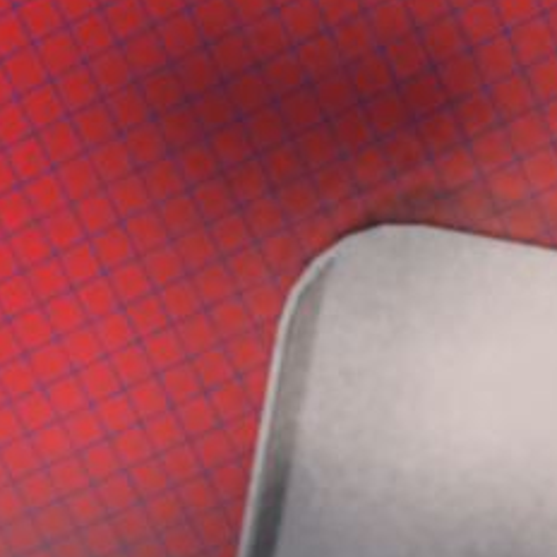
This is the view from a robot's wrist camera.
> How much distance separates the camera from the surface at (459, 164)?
The estimated depth of the surface at (459, 164) from the camera is 27 centimeters.
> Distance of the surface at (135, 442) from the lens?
Seen from the camera, the surface at (135, 442) lies at a depth of 28 centimeters.
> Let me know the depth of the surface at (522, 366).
The distance from the camera to the surface at (522, 366) is 26 centimeters.
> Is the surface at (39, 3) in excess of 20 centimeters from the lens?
yes
